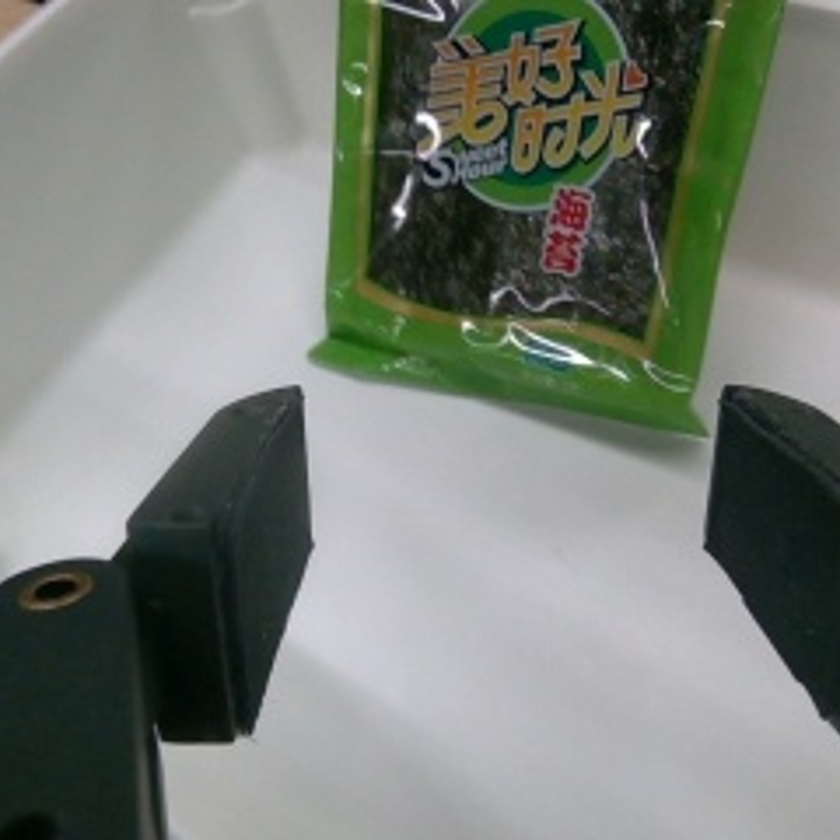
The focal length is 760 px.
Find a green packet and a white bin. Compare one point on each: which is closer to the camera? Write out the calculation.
Green packet: at (547, 117), depth ≈ 18.0 cm
White bin: at (43, 288), depth ≈ 22.5 cm
Depths: 18.0 < 22.5
Answer: green packet
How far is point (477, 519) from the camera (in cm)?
20.1
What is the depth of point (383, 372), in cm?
22.3
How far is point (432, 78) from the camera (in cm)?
18.9
